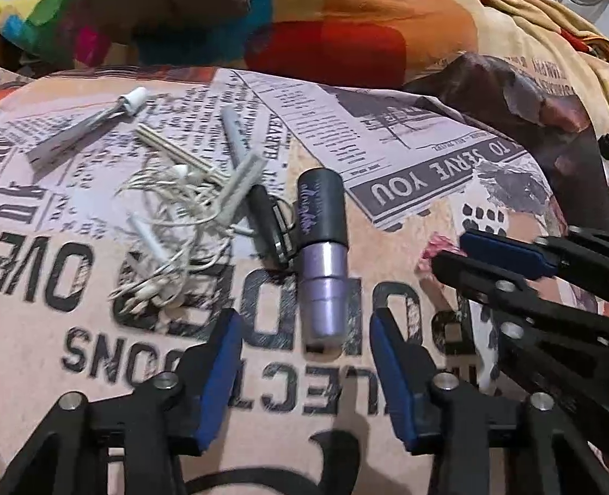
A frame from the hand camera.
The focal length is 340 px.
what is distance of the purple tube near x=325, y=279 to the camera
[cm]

14.6 centimetres

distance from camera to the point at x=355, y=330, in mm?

156 millimetres

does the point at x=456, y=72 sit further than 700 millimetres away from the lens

no

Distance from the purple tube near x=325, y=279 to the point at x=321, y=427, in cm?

6.6 centimetres

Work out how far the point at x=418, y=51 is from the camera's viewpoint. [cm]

29.9 centimetres

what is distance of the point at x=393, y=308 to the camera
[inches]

6.5 inches

